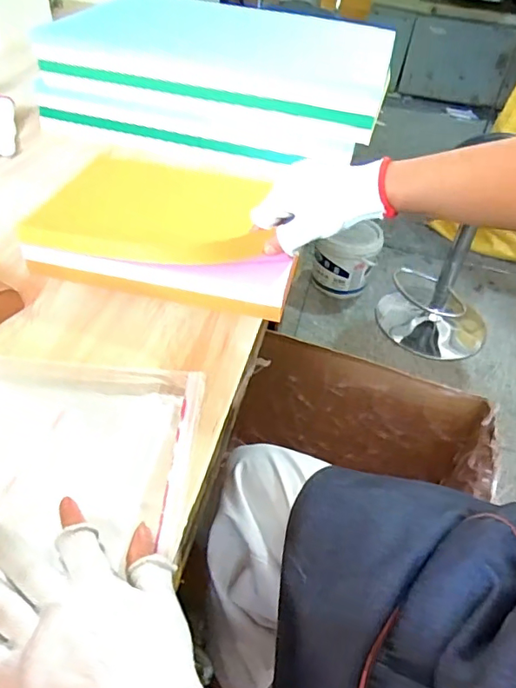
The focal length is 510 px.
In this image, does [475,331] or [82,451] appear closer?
[82,451]

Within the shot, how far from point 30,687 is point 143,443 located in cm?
18.3

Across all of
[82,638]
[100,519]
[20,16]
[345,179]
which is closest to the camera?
[82,638]

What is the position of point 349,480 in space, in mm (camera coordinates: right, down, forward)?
(94, 141, 526)

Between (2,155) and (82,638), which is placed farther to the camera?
(2,155)

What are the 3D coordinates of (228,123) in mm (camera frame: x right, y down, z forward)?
(-46, -335, 777)

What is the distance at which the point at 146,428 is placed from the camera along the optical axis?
43.3cm

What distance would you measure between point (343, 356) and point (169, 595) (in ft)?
2.44

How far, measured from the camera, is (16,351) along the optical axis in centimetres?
48.4

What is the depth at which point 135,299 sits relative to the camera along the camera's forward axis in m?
0.57

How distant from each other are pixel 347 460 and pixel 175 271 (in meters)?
0.83

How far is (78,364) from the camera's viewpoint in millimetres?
481

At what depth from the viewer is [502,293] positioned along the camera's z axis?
1963mm

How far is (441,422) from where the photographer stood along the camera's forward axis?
1023 millimetres

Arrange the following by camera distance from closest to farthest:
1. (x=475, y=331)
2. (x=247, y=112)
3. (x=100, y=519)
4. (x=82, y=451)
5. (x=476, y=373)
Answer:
(x=100, y=519)
(x=82, y=451)
(x=247, y=112)
(x=476, y=373)
(x=475, y=331)

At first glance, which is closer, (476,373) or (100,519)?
(100,519)

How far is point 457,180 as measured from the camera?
406mm

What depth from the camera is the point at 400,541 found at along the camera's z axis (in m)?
0.44

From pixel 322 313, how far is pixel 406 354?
1.093ft

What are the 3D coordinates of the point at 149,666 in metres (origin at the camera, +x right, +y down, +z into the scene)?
(-0.059, 0.175, 0.278)

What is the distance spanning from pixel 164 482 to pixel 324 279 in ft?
4.87

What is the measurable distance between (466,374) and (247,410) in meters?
0.85

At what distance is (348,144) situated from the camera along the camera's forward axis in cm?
76.5
